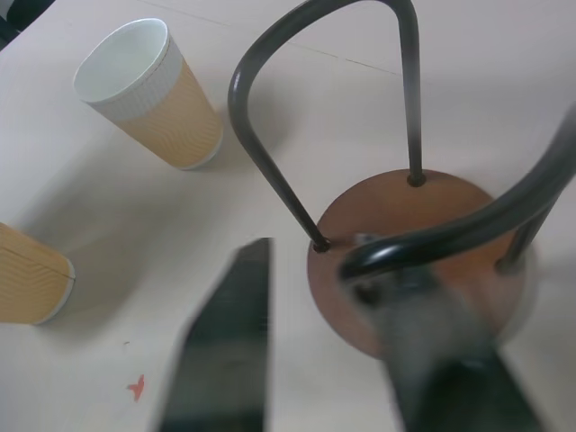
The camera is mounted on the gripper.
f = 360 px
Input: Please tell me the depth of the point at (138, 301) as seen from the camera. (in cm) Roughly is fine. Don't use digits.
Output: twenty-four centimetres
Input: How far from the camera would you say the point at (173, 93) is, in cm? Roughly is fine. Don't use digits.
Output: twenty-three centimetres
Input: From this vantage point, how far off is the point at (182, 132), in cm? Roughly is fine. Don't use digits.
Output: twenty-five centimetres
